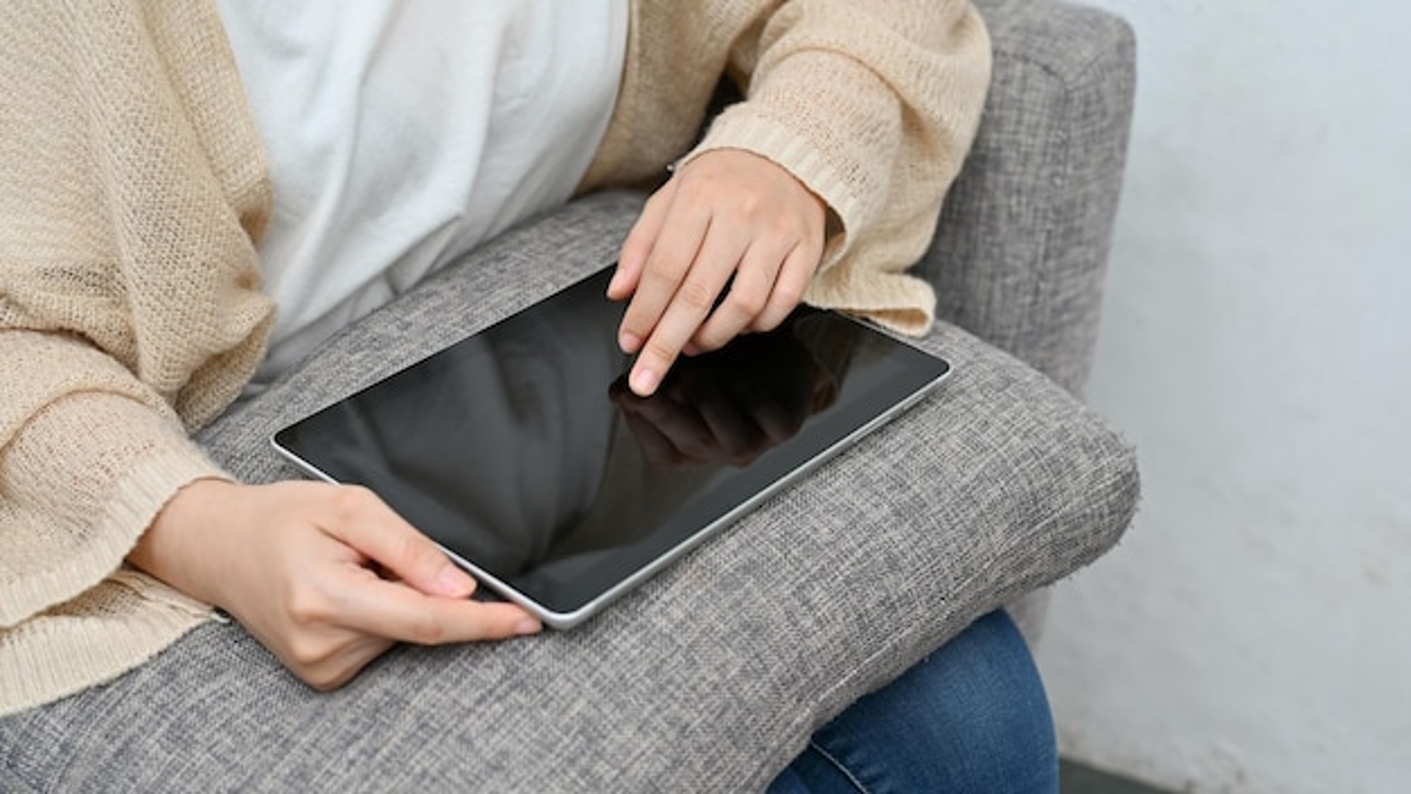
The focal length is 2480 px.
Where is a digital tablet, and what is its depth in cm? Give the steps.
Position in the image: (598, 445)
Opposite edges: (280, 452), (943, 377)
Span in pixels = sqrt((943 - 280)^2 + (452 - 377)^2) = 667 px
Actual span ≈ 29.5 cm
Distance from the camera = focal length * actual span / span in pixels = 2480 * 29.5 / 667 = 109.7 cm
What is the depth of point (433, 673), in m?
1.007
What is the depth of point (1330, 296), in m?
1.474
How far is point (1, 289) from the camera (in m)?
1.081
